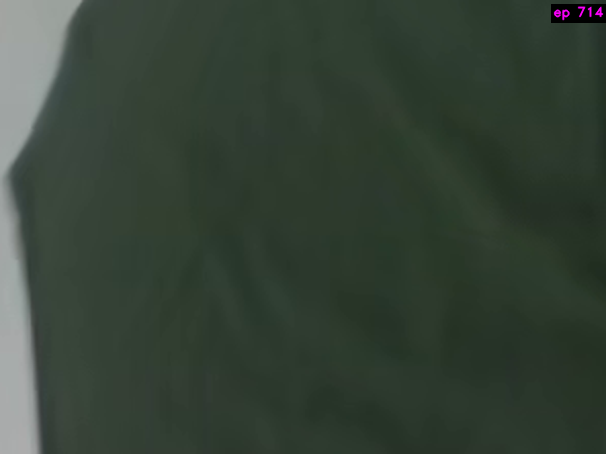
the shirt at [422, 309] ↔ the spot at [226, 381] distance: 5.7in
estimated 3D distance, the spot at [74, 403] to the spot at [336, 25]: 11.9in
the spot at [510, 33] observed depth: 13.5in
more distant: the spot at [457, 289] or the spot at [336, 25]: the spot at [336, 25]
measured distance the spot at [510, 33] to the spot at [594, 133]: 2.1in
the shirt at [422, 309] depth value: 14.4in
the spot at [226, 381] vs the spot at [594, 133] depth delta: 7.4in
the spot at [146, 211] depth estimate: 23.5in
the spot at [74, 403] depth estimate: 25.9in
